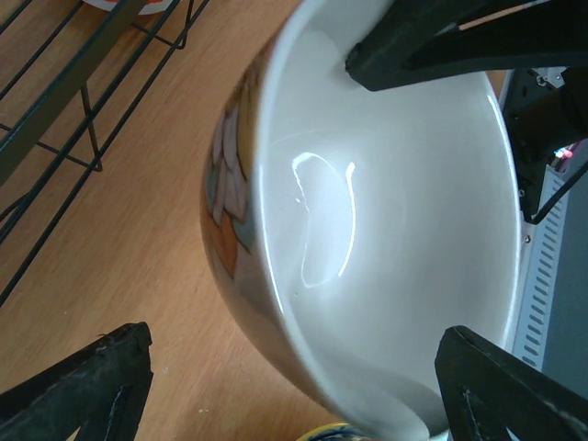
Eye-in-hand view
Input: Is the distance from the camera to the point at (122, 246) smaller than the distance from the camera to the point at (199, 107)? Write 1 for yes and 0 for no.
Output: 1
Input: Is the distance from the camera to the point at (110, 191) smaller than the distance from the camera to the point at (304, 380)? Write 1 for yes and 0 for no.
Output: 0
Input: Is the distance from the camera to the point at (504, 68) smaller than the distance from the camera to the point at (208, 281)? Write 1 for yes and 0 for no.
Output: 1
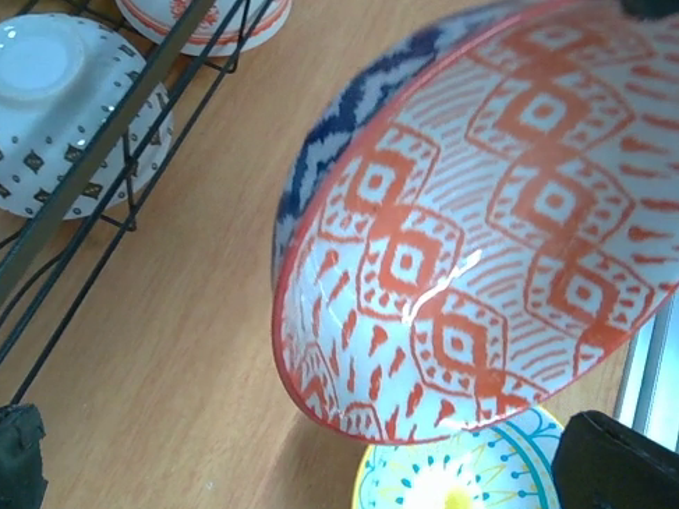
Input: Is the distance from the camera to the point at (582, 476) smaller than the distance from the camera to the point at (418, 268)? Write 1 for yes and 0 for no.
Output: 1
Input: Is the distance from the camera to the point at (60, 154) smaller than the distance from the camera to the point at (591, 502)? Write 1 for yes and 0 for no.
Output: 0
Input: Is the distance from the camera to the point at (35, 122) smaller than the distance from the camera to the point at (342, 346)? Write 1 for yes and 0 for no.
Output: 0
